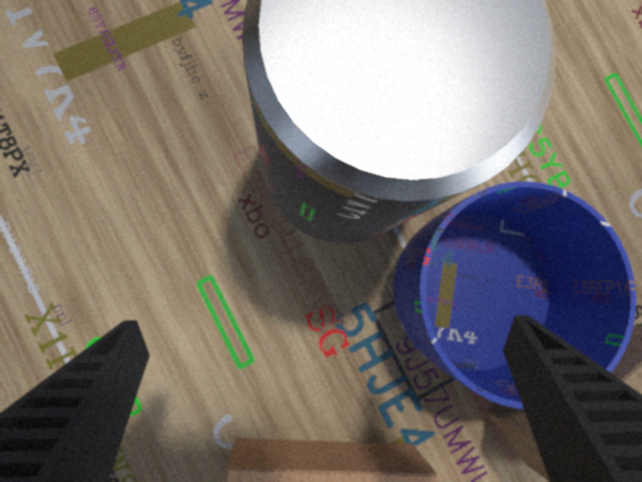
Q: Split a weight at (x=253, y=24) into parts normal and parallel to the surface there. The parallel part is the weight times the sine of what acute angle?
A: 43°
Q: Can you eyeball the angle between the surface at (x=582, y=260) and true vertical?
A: 3°
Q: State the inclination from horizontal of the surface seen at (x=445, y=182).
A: 44°
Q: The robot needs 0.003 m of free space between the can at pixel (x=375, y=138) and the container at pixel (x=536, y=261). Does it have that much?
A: yes
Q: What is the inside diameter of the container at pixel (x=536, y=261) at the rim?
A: 0.077 m
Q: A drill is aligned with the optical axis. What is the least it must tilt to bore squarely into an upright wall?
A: 82°
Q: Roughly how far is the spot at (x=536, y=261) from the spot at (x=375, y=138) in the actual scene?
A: 0.148 m
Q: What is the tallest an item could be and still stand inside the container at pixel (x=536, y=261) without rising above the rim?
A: 0.045 m
